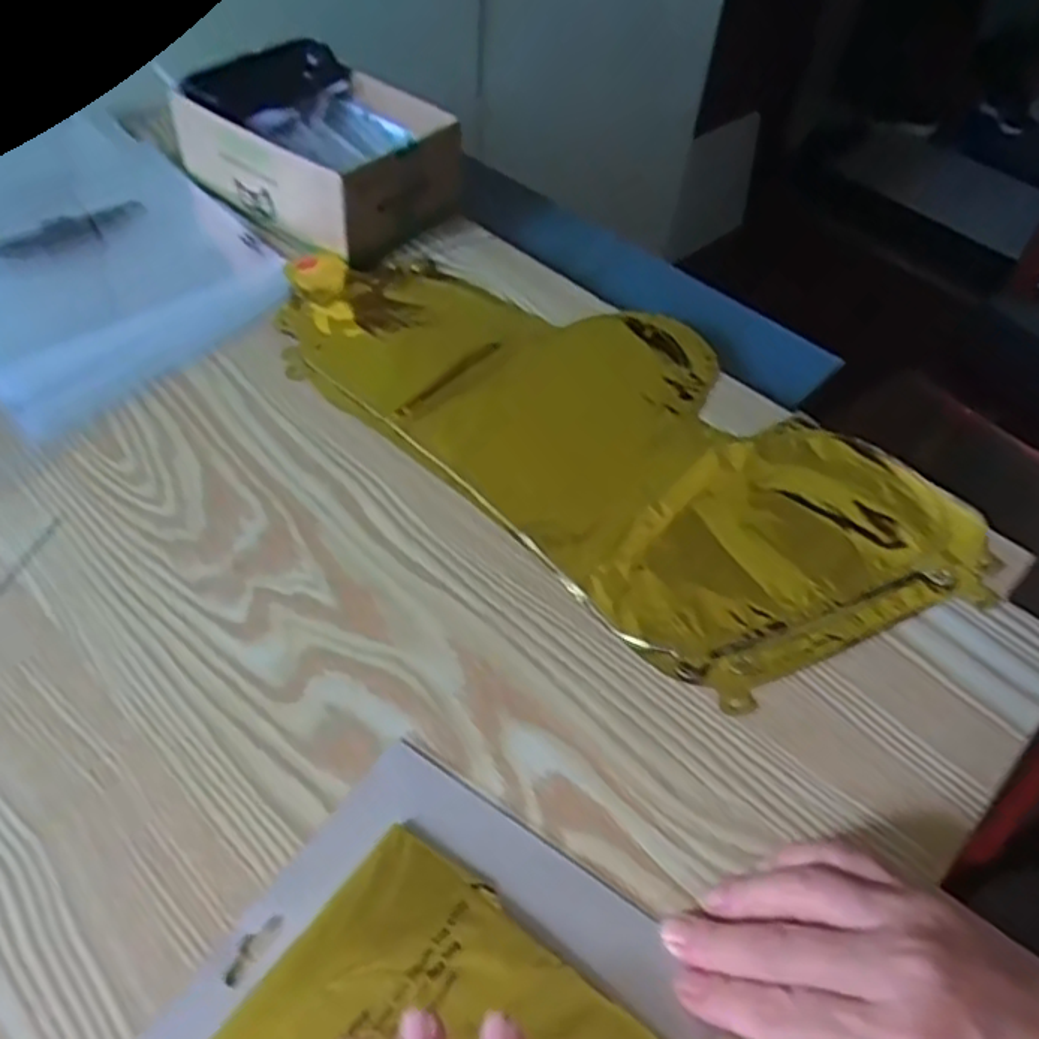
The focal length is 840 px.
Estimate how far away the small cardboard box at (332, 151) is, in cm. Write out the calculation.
Edge pixels: (188, 74), (445, 217)
Actual span ≈ 22.0 cm
Span in pixels = sqrt((445 - 188)^2 + (217 - 74)^2) = 294 px
Depth = focal length * actual span / span in pixels = 840 * 22.0 / 294 = 62.9 cm
